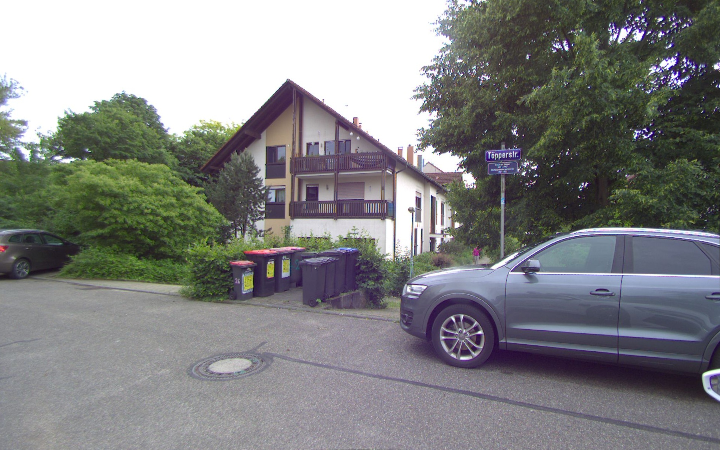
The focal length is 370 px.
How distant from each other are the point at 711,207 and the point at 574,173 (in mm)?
2225

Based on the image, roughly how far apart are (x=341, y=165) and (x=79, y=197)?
13214mm

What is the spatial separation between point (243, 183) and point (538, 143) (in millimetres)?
16653

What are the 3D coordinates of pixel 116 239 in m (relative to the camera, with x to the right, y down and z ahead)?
(-9.00, 0.40, 13.52)

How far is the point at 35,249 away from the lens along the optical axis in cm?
1229

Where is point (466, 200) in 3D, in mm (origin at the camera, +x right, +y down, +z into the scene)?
(3439, -876, 12214)

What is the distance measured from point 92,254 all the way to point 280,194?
14.9 metres

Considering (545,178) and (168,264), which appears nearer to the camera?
(545,178)

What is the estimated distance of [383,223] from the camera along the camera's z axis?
21.8m

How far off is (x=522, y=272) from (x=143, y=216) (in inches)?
523

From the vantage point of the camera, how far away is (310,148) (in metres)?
25.2

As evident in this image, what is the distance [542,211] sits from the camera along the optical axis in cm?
891

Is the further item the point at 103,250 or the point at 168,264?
the point at 168,264

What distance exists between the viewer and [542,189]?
906cm

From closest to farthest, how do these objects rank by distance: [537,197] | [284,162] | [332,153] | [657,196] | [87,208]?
[657,196]
[537,197]
[87,208]
[332,153]
[284,162]

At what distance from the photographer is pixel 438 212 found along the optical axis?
126ft

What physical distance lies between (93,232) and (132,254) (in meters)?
1.43

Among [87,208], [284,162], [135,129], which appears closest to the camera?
[87,208]

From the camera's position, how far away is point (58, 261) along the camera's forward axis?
13.2 meters

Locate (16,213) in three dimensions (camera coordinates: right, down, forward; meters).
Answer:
(-16.80, -0.66, 17.93)

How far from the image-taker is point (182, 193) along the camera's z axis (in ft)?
48.9

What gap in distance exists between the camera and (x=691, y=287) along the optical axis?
11.3 ft

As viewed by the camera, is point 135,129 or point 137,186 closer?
point 137,186
